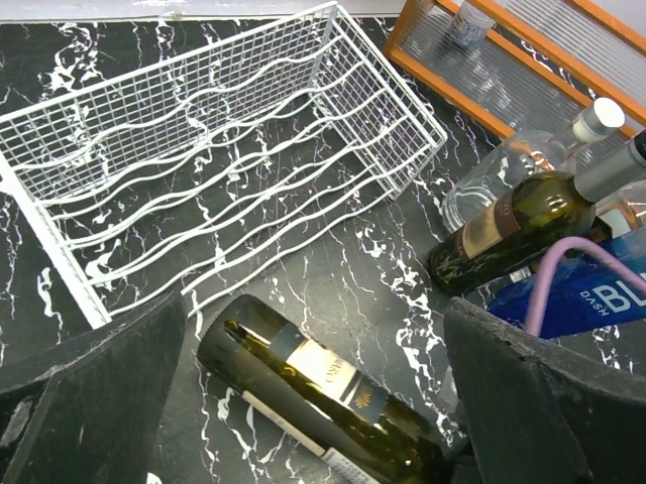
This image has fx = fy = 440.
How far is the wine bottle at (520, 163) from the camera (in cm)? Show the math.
True size ≈ 22.5 cm
Edges: (442, 203), (623, 113)
Size in the image = √((623 - 442)² + (203 - 113)²) = 202 px
Distance from the camera = focal length · true size / size in the image = 440 · 22.5 / 202 = 49.0 cm
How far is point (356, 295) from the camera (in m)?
0.521
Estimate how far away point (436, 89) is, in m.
0.650
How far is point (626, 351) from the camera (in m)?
0.585
